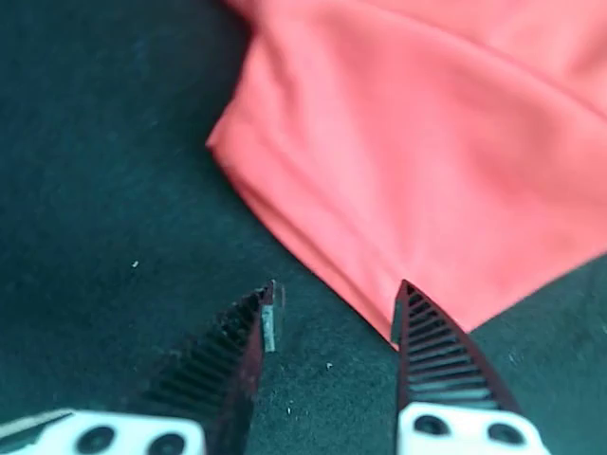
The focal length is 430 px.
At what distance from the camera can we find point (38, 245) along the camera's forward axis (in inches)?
6.21

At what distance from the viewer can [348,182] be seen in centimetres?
15.5

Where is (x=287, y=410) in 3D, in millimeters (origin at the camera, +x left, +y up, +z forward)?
(5, -83, 189)

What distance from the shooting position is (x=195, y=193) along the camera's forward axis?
6.05 inches

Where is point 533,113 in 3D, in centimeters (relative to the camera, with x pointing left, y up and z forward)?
(-7.9, 3.7, 14.6)

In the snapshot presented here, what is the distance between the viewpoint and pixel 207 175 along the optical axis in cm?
15.2

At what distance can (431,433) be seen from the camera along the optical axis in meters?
0.08

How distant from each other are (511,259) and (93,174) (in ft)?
0.52

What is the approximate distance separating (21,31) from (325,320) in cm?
14.4

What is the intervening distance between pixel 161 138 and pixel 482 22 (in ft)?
0.36

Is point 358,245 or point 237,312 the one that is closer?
point 237,312

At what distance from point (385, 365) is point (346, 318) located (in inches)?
1.17

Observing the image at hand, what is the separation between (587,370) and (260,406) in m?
0.14

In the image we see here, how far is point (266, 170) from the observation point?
0.15 meters

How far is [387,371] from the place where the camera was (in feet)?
0.61

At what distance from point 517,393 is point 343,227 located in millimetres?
114

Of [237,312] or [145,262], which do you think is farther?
[145,262]

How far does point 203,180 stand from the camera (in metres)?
0.15

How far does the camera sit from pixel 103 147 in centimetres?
14.6

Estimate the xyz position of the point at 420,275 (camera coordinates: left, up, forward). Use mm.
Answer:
(-47, -21, 167)
